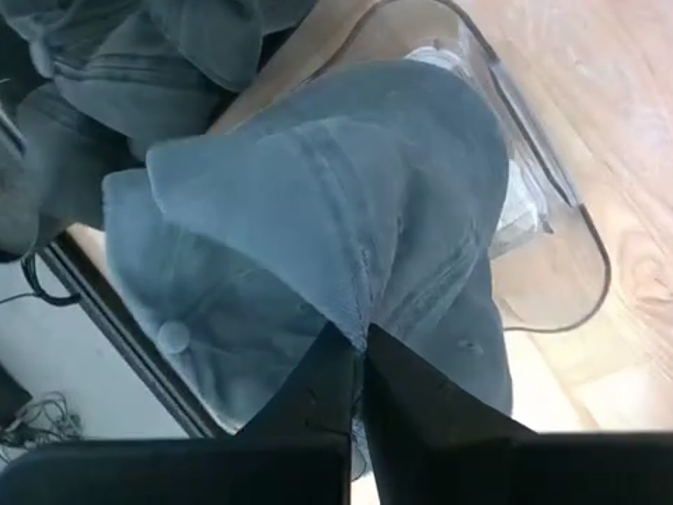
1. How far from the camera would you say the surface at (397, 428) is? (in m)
0.071 m
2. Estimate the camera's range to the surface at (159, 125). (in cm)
19.6 cm
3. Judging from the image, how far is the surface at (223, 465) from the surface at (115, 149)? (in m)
0.234 m
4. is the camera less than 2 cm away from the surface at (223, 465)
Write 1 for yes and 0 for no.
0
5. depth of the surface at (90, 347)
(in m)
1.669 m
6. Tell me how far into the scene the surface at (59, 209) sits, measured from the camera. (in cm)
23.3 cm
